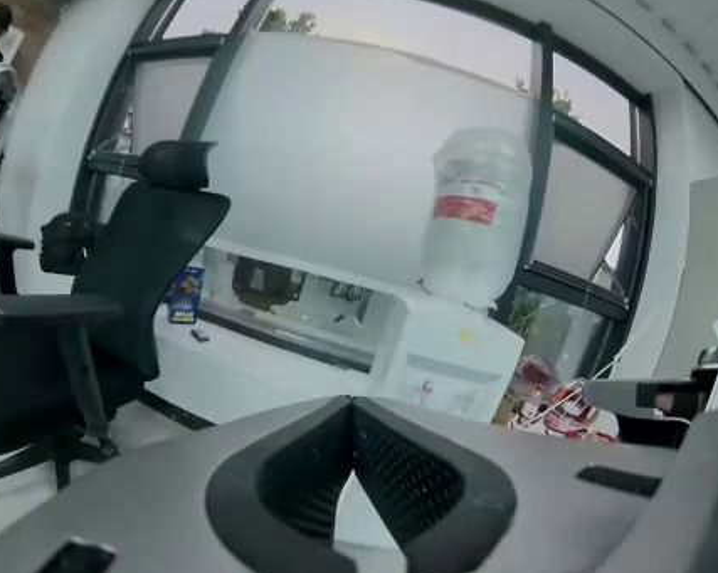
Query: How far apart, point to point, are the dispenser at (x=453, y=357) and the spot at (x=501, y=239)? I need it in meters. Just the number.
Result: 0.302
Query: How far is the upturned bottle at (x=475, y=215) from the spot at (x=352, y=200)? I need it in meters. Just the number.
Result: 0.708
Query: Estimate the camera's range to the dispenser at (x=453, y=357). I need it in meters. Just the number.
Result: 0.553
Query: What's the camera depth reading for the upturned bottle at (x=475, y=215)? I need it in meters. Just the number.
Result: 0.557
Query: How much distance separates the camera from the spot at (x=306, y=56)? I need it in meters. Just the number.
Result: 1.044
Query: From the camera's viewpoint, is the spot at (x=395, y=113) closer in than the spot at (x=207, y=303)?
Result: Yes
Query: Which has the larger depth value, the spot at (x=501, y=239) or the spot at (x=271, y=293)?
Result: spot at (x=271, y=293)
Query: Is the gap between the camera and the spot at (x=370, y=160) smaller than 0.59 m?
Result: No
